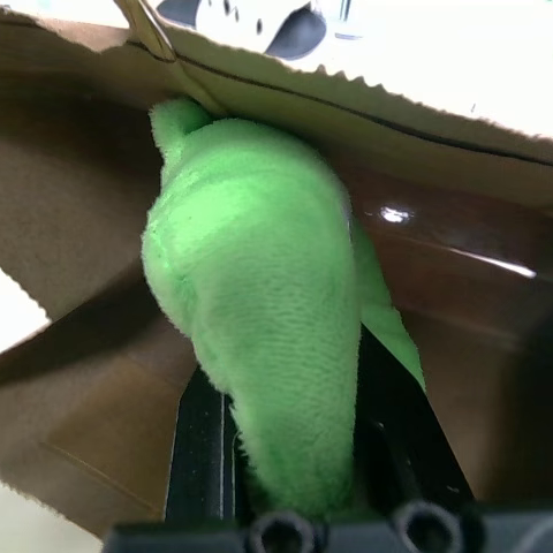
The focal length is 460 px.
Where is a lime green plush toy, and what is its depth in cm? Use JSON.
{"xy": [262, 335], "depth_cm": 5.5}
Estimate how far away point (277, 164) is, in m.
0.063
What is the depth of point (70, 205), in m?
0.112
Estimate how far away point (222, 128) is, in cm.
7.2
